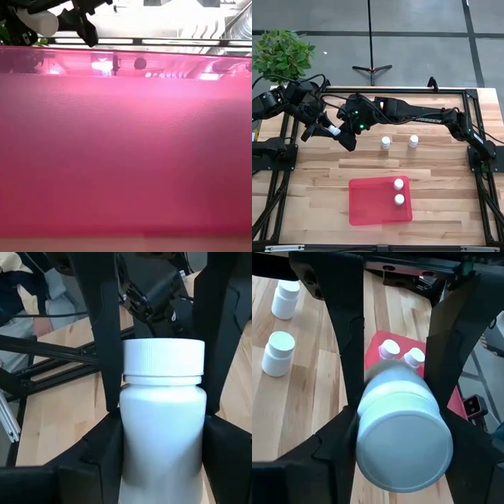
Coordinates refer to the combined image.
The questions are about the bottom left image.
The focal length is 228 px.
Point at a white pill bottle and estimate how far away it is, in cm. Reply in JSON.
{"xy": [161, 416], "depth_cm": 8.1}
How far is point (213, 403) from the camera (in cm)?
9.9
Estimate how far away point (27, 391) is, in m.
0.530
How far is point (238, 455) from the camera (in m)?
0.068
